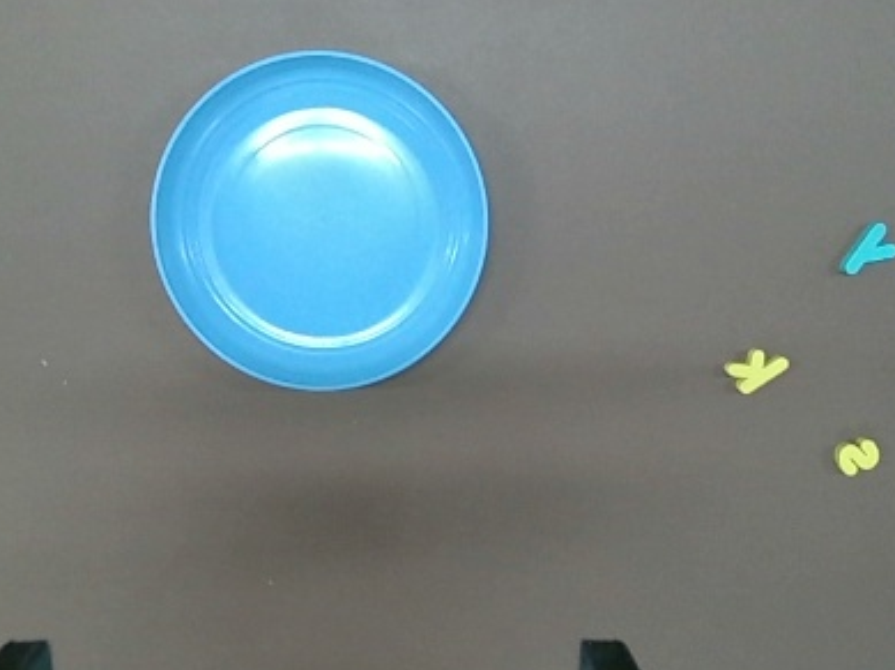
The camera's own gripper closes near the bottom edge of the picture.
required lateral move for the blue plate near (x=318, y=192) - left
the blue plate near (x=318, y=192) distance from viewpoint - 21.1 inches
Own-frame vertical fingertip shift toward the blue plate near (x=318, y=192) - up
